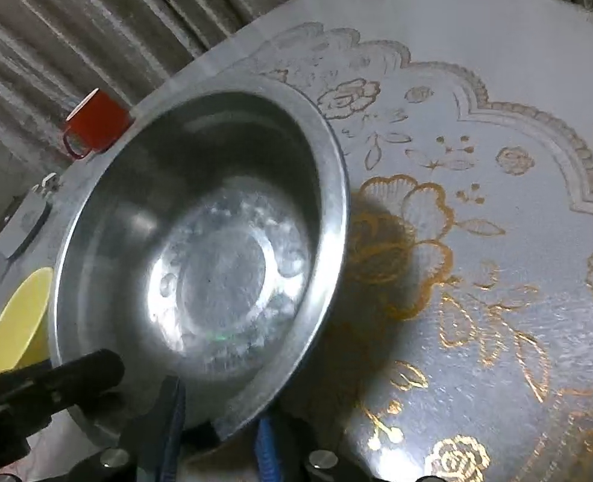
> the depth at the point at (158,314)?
Looking through the camera, the point at (158,314) is about 0.191 metres away.
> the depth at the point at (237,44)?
Looking through the camera, the point at (237,44) is about 0.540 metres away.
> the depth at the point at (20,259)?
Looking through the camera, the point at (20,259) is about 0.473 metres away.
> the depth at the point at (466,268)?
Looking through the camera, the point at (466,268) is about 0.144 metres away.
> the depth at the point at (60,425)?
Looking through the camera, the point at (60,425) is about 0.192 metres away.
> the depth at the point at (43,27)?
Looking through the camera, the point at (43,27) is about 1.160 metres away.
